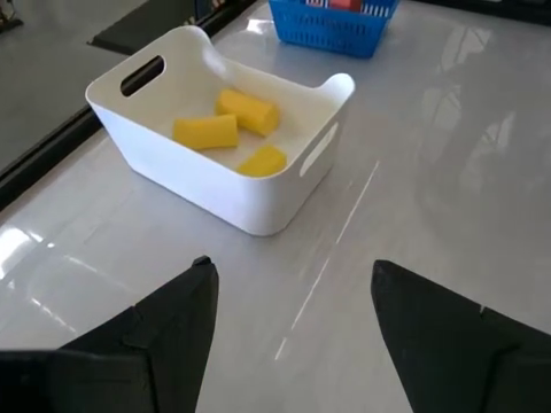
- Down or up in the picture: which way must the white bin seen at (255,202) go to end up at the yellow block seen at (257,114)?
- Up
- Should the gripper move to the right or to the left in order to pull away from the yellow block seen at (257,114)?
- Right
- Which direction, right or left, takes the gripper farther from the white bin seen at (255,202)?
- Right
